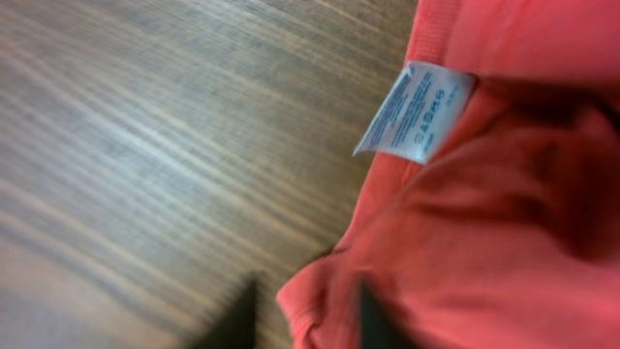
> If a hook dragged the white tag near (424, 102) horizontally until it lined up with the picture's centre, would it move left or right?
left
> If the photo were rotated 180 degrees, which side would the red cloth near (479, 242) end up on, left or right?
left
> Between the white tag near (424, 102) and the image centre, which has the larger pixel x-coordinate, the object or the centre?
the object
